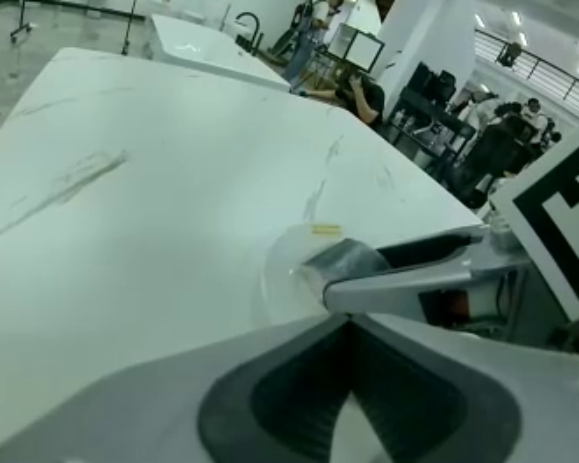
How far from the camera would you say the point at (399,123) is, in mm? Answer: Somewhere near 3263 mm.
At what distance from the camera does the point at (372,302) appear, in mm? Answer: Somewhere near 149 mm.
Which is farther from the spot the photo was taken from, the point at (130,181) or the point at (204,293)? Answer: Looks like the point at (130,181).
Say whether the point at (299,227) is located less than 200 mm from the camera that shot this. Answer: No.
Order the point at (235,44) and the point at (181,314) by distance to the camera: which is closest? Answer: I'd say the point at (181,314).
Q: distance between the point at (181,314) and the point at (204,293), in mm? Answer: They're about 21 mm apart.
